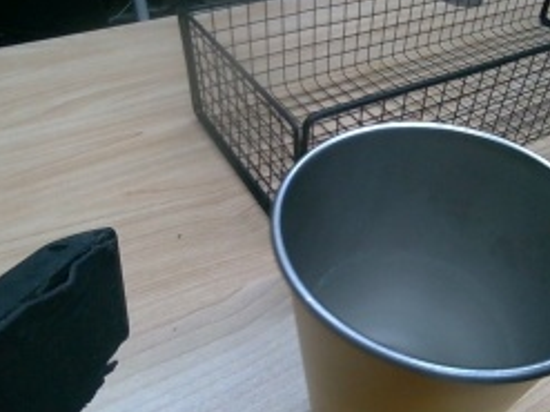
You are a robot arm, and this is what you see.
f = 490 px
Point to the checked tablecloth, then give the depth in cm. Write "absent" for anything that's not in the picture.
absent

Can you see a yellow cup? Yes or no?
Yes

